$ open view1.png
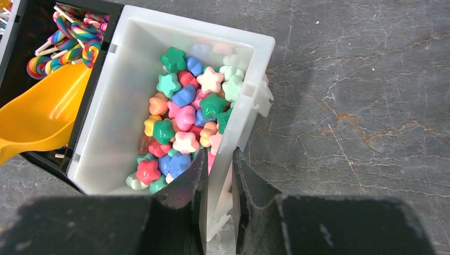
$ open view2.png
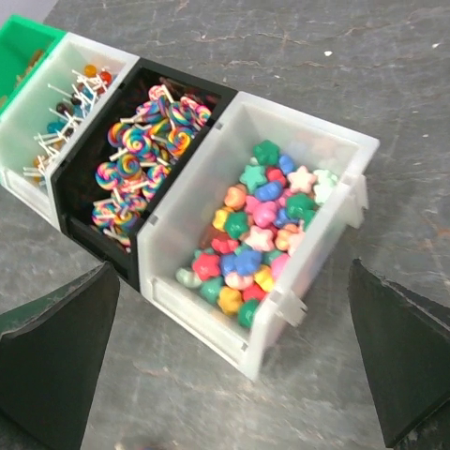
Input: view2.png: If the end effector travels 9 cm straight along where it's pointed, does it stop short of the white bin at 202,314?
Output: no
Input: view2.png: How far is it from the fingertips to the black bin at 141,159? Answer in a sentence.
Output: The black bin at 141,159 is located 27.9 cm from the end effector's fingertips.
